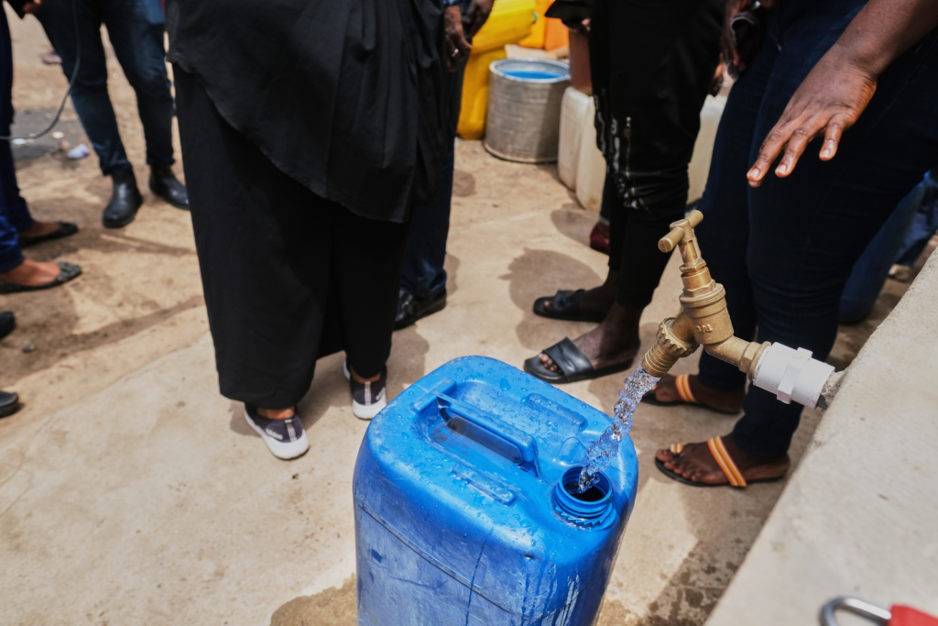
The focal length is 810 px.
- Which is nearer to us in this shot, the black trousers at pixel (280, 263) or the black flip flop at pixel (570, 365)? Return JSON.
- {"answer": "black trousers"}
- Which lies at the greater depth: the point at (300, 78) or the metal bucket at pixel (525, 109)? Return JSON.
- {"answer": "metal bucket at pixel (525, 109)"}
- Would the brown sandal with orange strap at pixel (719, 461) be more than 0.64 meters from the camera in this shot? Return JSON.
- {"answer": true}
